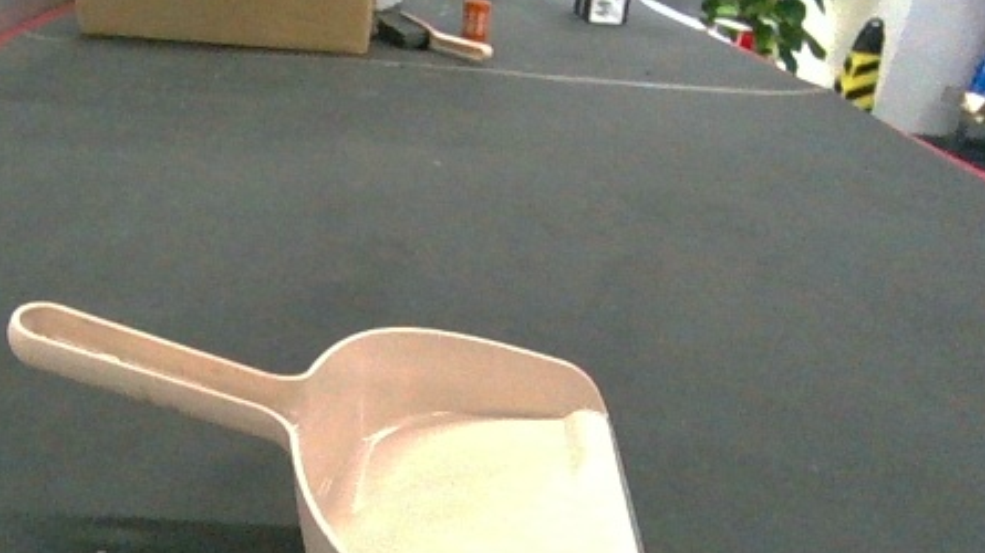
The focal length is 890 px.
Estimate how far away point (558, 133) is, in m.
1.090
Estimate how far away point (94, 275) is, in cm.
66.3
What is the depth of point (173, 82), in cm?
119.8
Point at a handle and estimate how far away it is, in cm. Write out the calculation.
Pixel: (65, 341)
Endpoints: (10, 327), (292, 411)
Span in pixels = √((292 − 10)² + (411 − 327)²) = 294 px
True span ≈ 12.5 cm
Distance from the camera = focal length × true span ÷ span in pixels = 890 × 12.5 ÷ 294 = 37.8 cm
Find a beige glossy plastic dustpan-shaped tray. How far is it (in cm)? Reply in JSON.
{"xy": [472, 545], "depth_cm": 41.7}
